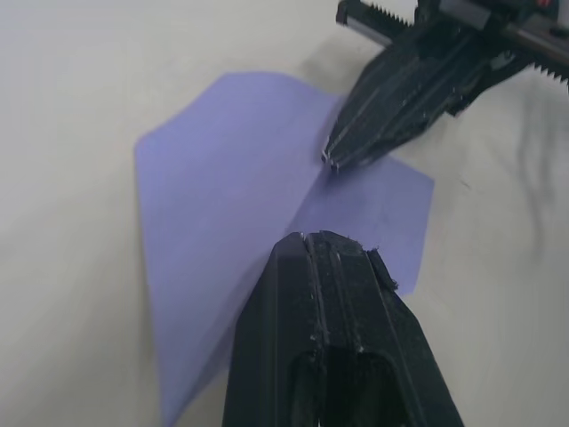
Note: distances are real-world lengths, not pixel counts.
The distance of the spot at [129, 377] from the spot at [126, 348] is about 0.008 m.
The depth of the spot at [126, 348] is 0.101 m.
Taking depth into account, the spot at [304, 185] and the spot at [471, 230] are 0.083 m apart.
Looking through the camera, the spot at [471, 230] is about 0.157 m away.
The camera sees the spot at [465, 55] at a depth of 0.132 m.
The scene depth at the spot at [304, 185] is 0.131 m.
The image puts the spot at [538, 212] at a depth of 0.178 m.
